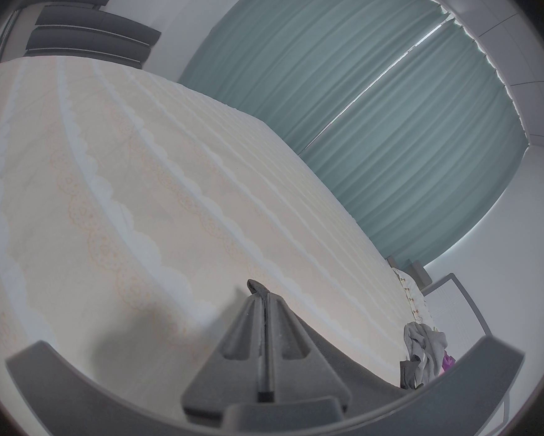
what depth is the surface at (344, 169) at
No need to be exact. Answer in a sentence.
Relative to the camera, the surface at (344, 169) sits at a depth of 127 centimeters.
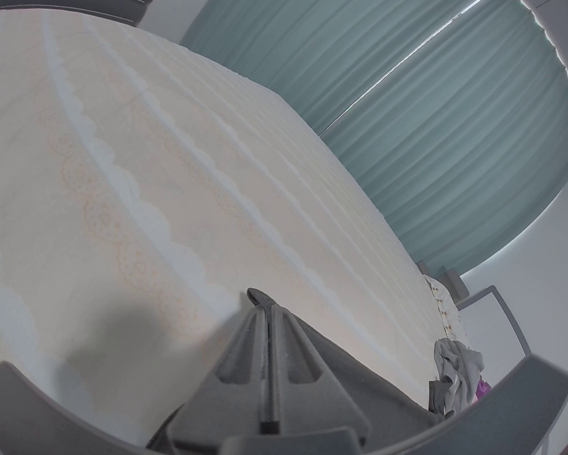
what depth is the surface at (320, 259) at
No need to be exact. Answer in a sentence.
Relative to the camera, the surface at (320, 259) sits at a depth of 20 centimeters.
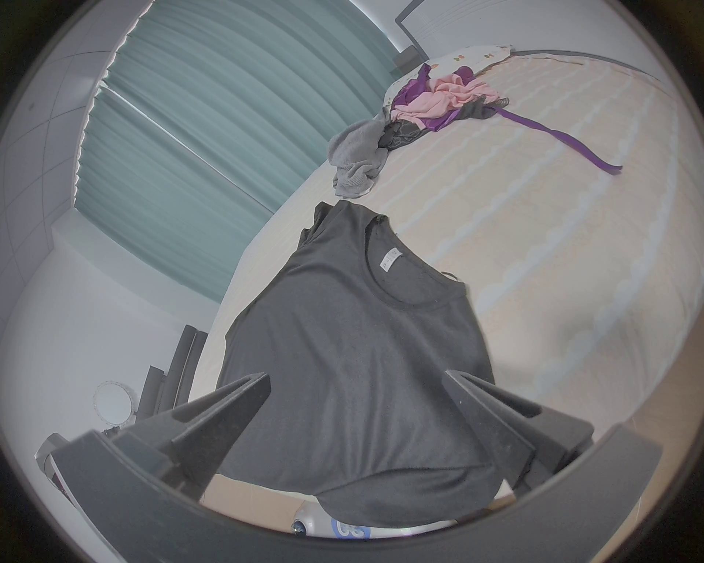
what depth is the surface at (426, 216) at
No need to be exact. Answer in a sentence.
Relative to the camera, the surface at (426, 216) sits at a depth of 24 centimeters.
